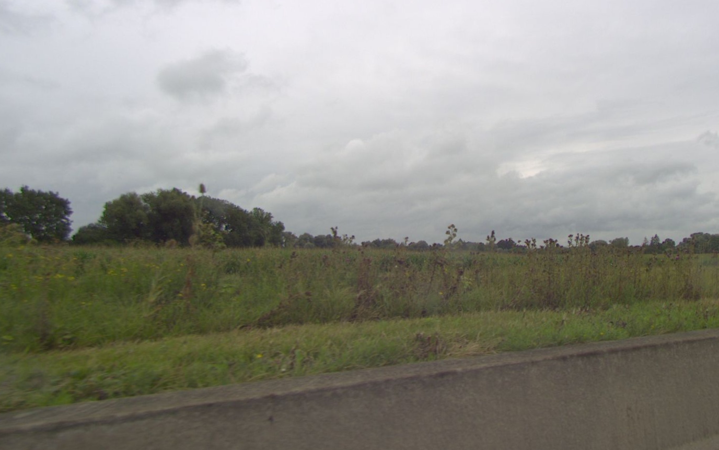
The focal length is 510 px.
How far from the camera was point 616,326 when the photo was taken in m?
3.22

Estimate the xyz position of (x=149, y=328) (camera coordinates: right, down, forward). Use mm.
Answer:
(-1314, 628, 3357)

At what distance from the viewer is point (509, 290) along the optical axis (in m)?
5.11

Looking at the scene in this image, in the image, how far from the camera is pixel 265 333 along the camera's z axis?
3.23 m

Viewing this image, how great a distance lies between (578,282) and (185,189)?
383cm

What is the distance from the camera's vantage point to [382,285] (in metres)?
4.16

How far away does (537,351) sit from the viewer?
8.64ft

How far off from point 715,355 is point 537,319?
1.17m

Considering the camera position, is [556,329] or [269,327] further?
[269,327]

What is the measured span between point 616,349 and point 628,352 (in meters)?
0.10

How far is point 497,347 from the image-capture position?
2.70 m

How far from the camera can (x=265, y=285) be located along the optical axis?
4314 millimetres

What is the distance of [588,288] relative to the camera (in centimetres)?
532

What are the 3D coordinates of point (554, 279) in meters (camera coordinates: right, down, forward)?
(2.00, 0.53, 5.10)

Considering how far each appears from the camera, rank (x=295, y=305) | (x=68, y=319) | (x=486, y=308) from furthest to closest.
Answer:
1. (x=486, y=308)
2. (x=295, y=305)
3. (x=68, y=319)

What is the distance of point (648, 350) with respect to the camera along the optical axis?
2.91 meters

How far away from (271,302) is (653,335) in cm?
261

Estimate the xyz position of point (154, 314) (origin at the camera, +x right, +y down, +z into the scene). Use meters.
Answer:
(-1.34, 0.57, 3.51)

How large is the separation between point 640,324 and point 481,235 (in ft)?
6.72

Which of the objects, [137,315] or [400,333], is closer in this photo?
[400,333]

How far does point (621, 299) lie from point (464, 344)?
344 centimetres

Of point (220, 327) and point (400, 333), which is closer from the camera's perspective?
point (400, 333)

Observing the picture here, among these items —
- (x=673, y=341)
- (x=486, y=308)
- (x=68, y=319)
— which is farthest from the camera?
(x=486, y=308)
